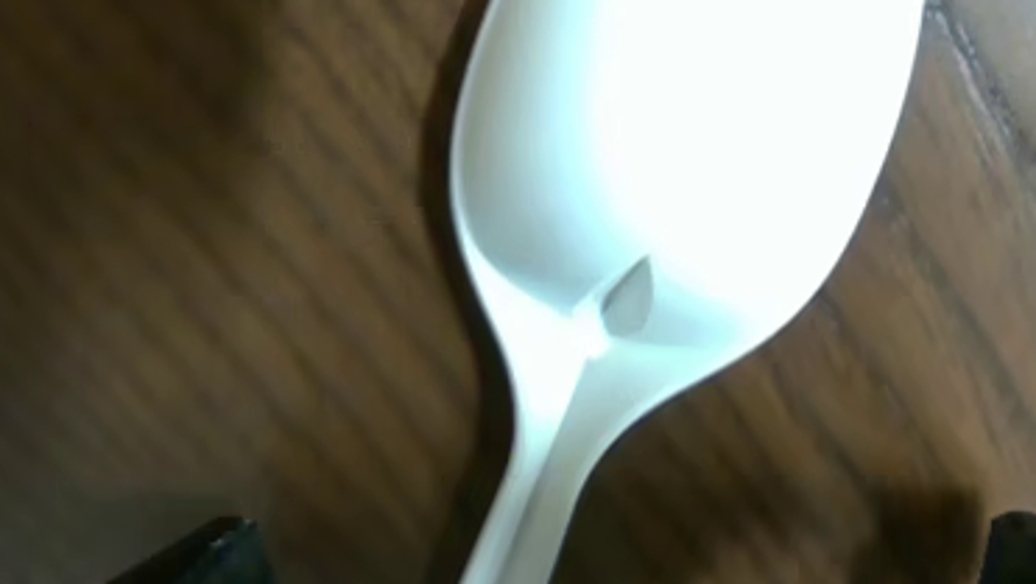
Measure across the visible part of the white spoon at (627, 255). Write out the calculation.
Physical span ≈ 3.4 cm
Opposite edges: (454, 198), (798, 312)
Span in the image = √((798 − 454)² + (312 − 198)²) = 362 px
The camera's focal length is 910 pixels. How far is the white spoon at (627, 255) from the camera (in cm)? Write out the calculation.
Distance = focal length × physical span ÷ span in the image = 910 × 3.4 ÷ 362 = 8.5 cm
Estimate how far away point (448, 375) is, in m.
0.09
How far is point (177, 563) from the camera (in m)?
0.08
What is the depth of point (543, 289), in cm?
8.7
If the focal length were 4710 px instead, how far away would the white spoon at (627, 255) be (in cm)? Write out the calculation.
Distance = focal length × physical span ÷ span in the image = 4710 × 3.4 ÷ 362 = 44.2 cm
